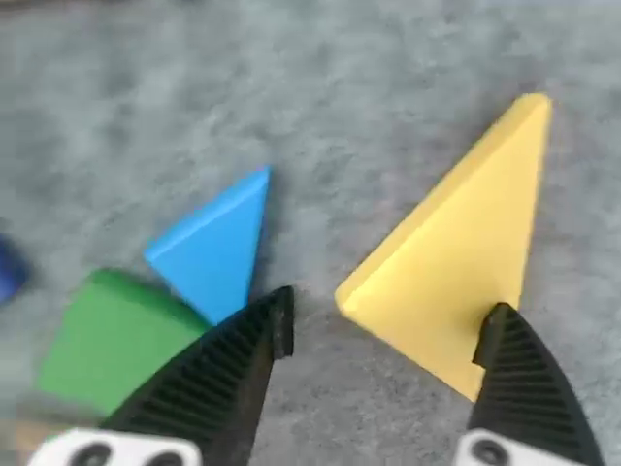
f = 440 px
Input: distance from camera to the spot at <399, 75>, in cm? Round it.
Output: Estimated at 9 cm.
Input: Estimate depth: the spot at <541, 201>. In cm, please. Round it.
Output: Roughly 11 cm.
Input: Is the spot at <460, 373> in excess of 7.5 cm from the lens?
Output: Yes.
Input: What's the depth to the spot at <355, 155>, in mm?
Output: Approximately 96 mm.
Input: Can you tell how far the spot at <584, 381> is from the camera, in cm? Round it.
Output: I'd say 13 cm.
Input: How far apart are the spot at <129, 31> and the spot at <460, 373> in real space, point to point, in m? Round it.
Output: About 0.12 m apart.
